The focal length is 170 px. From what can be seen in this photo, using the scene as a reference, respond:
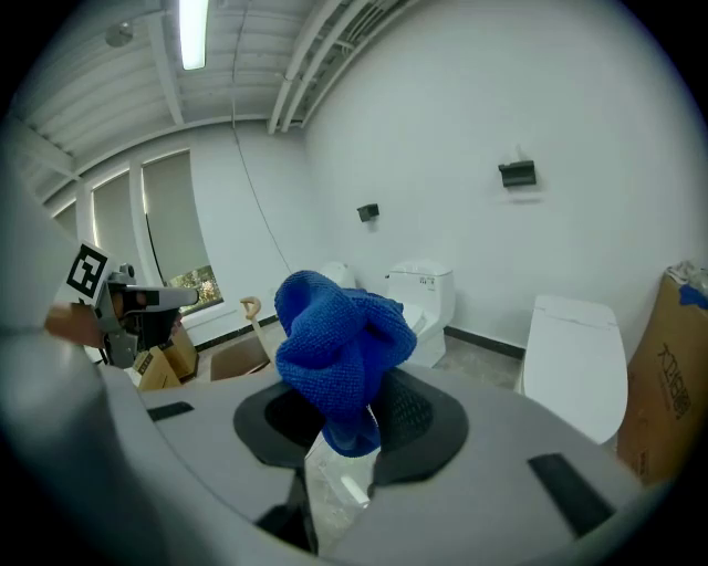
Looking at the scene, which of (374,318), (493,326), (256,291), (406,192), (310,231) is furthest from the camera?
(310,231)

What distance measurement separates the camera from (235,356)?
80.1 centimetres

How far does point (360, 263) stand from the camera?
186.6 centimetres

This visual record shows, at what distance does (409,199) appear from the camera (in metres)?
1.102

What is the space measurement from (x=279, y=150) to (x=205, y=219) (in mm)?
1309

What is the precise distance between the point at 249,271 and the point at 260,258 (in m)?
0.214

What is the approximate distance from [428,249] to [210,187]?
2460mm

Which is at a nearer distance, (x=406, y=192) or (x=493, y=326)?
(x=493, y=326)

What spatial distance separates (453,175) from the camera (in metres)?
0.800

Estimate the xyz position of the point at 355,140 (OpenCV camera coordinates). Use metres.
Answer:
(-0.006, -1.274, 1.258)

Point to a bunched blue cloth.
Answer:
(339, 348)

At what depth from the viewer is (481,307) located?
0.934 metres

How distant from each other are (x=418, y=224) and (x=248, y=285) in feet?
6.545

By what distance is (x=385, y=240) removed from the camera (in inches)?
56.99

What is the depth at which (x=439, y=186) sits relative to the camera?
35.18 inches

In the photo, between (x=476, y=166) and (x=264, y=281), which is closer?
(x=476, y=166)

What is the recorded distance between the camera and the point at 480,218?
77.5 cm

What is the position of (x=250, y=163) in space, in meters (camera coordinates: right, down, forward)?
(-1.346, -1.510, 1.663)
